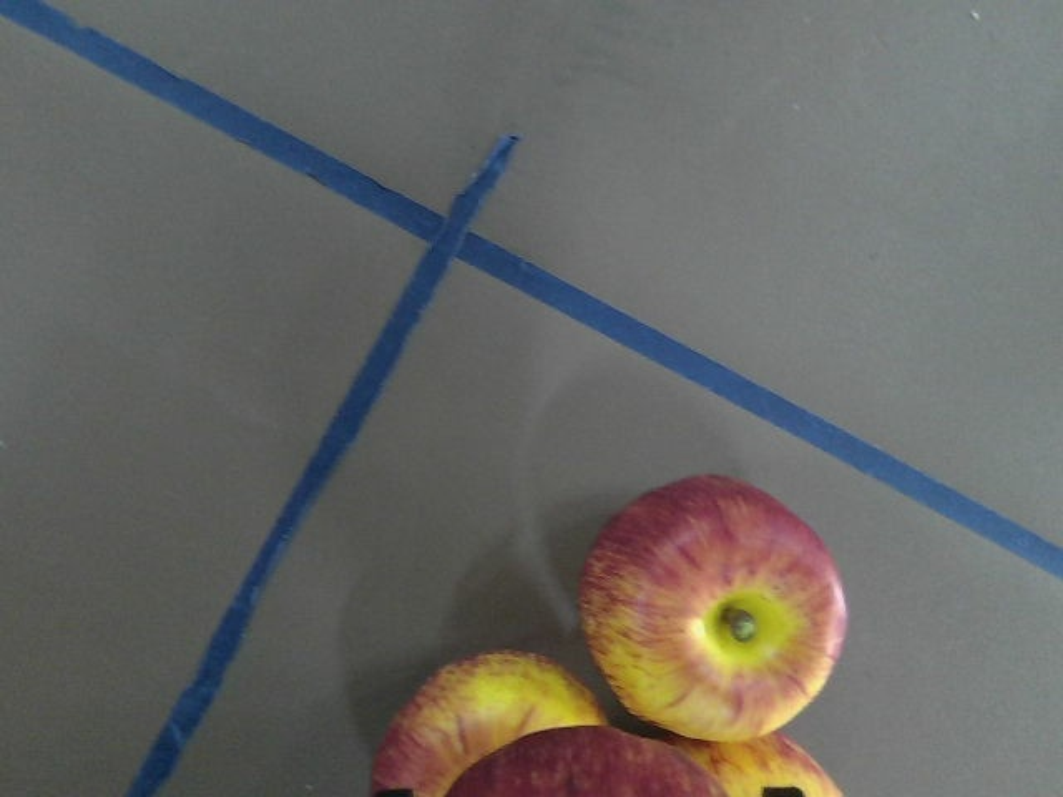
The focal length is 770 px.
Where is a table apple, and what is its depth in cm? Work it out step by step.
Position in the image: (713, 608)
Edge pixels: (618, 518), (806, 706)
Span in the image = √((806 - 618)² + (706 - 518)²) = 266 px
True span ≈ 6.8 cm
Distance = focal length × true span / span in the image = 770 × 6.8 / 266 = 19.7 cm
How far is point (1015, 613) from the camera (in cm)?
27.4
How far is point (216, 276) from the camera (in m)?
0.242
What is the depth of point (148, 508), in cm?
24.0
